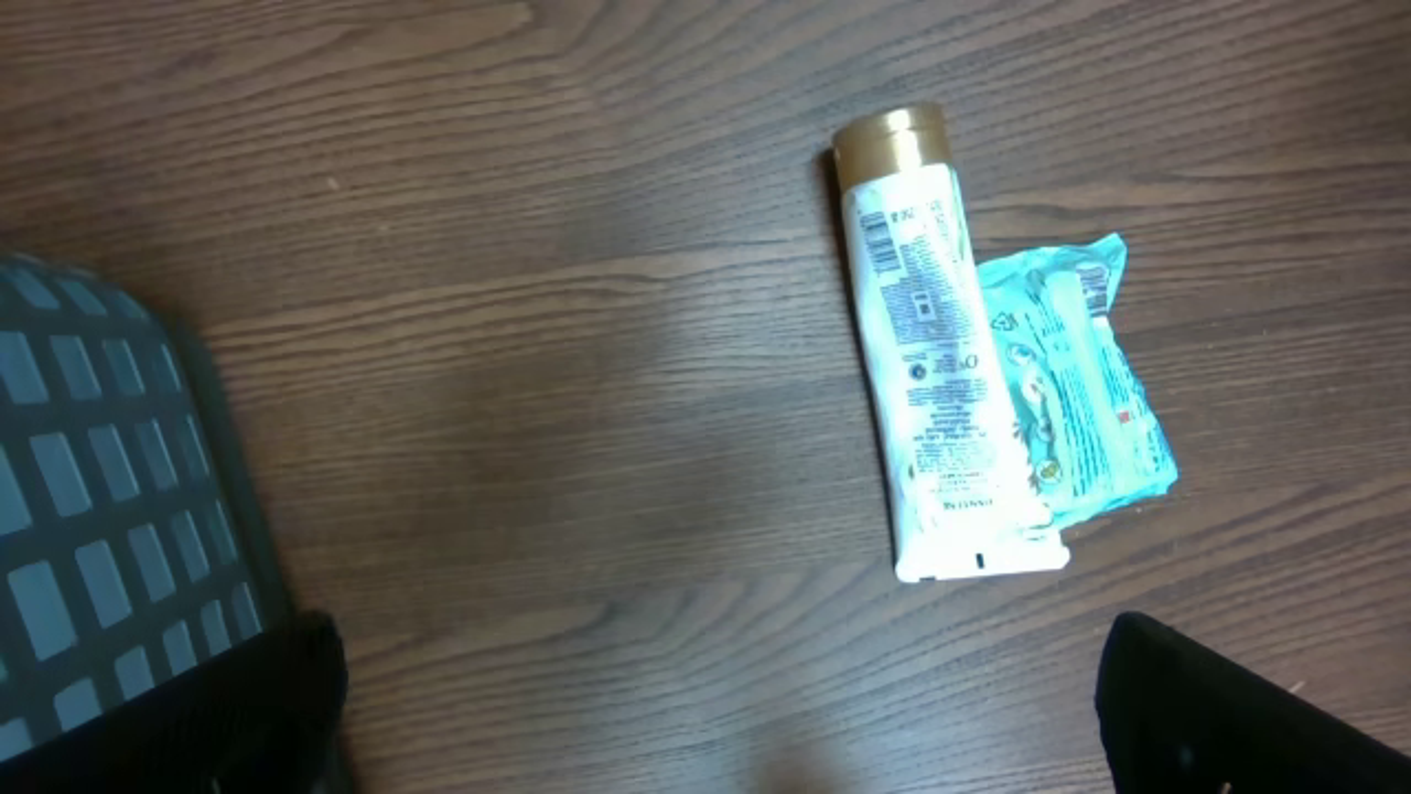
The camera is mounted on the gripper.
* **true length of the gold cap seen at (889, 142):** 5 cm
